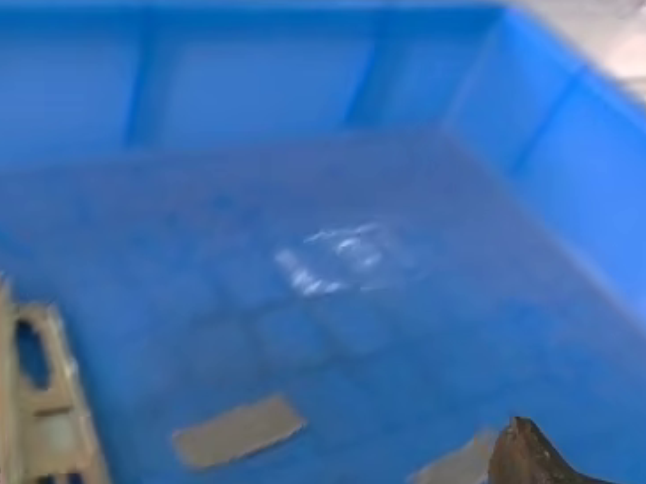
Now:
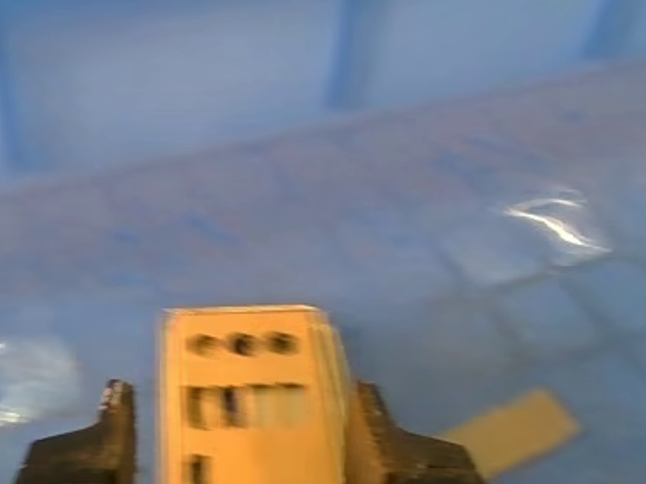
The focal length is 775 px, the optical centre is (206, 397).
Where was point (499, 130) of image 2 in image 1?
[270, 177]
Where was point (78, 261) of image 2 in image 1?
out of view
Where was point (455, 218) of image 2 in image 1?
[224, 249]
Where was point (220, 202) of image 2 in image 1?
[20, 217]
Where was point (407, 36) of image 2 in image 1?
[194, 89]
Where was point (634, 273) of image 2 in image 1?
[363, 305]
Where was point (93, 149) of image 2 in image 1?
out of view
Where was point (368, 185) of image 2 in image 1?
[153, 213]
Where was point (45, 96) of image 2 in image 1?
out of view
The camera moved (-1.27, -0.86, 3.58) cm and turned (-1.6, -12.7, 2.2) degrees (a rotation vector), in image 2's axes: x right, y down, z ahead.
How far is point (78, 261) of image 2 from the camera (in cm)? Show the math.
Same point in image 1: out of view, so can't triangulate
Estimated depth ≈ 25.3 cm
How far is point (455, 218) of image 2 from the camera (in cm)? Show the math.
Same point in image 1: (224, 249)
Lens distortion: small
Corrected for the turn = (224, 249) rotated by (1.6, 12.7, -2.2) degrees = (394, 218)
Shift in x = 394 − 455 = -61 px
Pixels from centre = 394 − 206 = 188 px
Depth = (focal length × move right − pixels from centre × move ahead) ÷ shift = (775 × (-1.27) − 188 × 3.58) ÷ (-61) = (-984.25 − 673.04) ÷ (-61) = -1657.29 ÷ (-61) = 27.2 cm
